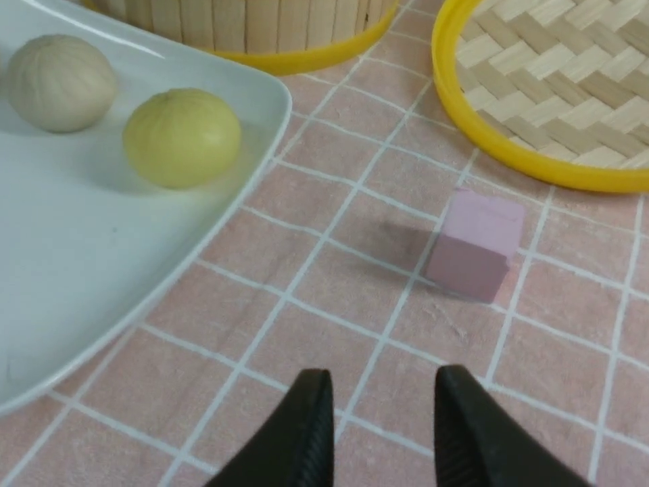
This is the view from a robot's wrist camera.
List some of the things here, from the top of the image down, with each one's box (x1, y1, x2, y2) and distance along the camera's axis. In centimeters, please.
beige ball: [6, 34, 118, 133]; 29.8 cm
yellow-green ball: [122, 88, 241, 189]; 27.9 cm
pink block: [425, 188, 525, 302]; 26.7 cm

